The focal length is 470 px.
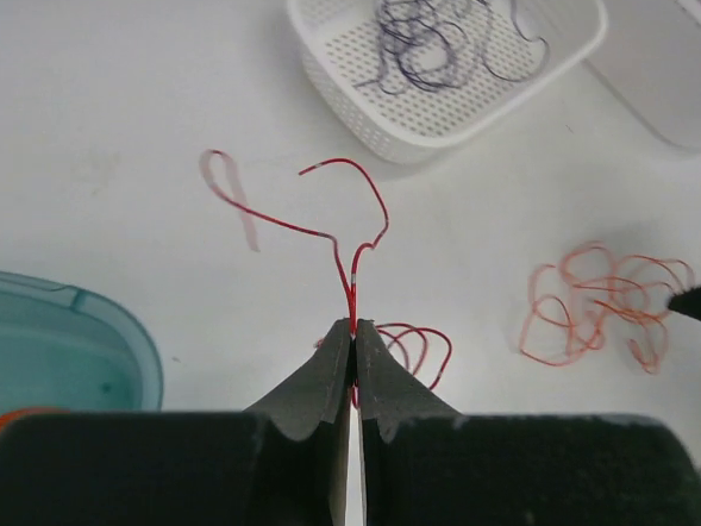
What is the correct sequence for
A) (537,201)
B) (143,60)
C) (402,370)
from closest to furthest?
(402,370)
(143,60)
(537,201)

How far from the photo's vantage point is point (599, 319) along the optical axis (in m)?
0.516

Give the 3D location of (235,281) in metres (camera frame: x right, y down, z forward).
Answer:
(-0.114, 0.019, 0.448)

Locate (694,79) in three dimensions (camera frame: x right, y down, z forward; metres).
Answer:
(0.391, -0.210, 0.528)

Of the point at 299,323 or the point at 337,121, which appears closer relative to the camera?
the point at 299,323

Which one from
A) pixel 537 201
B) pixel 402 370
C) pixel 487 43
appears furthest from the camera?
pixel 487 43

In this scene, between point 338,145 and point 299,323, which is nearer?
point 299,323

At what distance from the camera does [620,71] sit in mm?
599

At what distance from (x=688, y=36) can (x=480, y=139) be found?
24.2 centimetres

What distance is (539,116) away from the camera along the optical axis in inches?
23.20

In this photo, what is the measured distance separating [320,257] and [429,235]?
4.81 inches

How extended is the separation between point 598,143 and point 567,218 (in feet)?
0.417

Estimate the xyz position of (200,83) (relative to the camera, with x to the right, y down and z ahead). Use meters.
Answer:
(-0.165, -0.194, 0.507)

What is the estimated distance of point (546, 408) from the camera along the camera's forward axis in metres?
0.471

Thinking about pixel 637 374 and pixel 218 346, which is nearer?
pixel 218 346

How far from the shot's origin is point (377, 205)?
1.651 feet

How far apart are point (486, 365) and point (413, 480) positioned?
469 mm

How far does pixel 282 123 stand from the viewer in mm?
511

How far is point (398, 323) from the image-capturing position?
0.467 meters

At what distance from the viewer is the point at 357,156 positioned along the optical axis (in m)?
0.516

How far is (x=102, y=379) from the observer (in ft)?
1.290

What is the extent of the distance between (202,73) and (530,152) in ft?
1.284

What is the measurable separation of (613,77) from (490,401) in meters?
0.464
